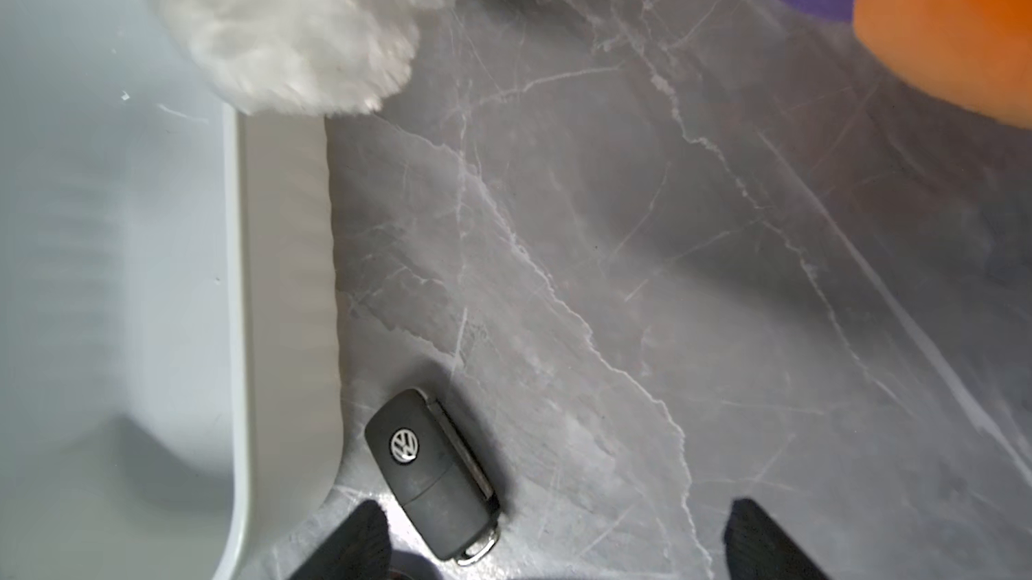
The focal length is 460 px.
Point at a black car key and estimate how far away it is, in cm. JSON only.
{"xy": [432, 472], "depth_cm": 18.6}
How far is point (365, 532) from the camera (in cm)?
9.2
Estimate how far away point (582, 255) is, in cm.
19.6
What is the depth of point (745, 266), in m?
0.180
